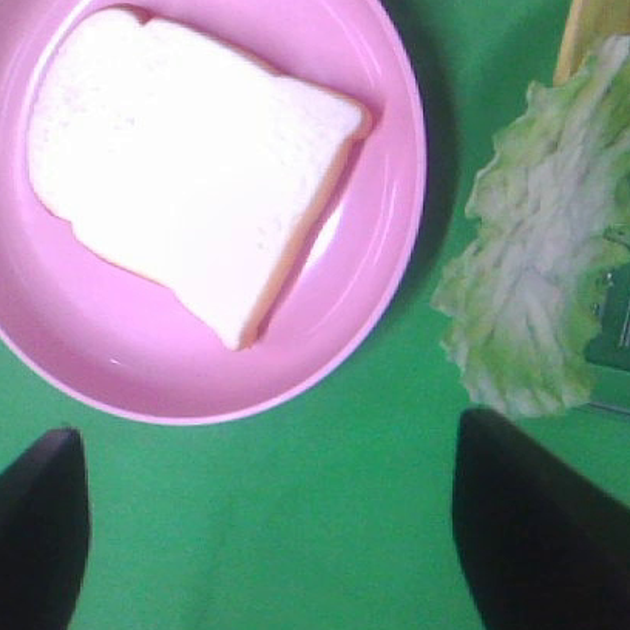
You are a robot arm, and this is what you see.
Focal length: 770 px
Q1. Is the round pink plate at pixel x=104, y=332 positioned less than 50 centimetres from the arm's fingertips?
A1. Yep

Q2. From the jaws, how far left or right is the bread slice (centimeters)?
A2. 2.3 to the left

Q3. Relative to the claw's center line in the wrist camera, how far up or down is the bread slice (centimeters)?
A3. 0.6 up

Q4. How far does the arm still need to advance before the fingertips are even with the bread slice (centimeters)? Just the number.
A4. 20.0

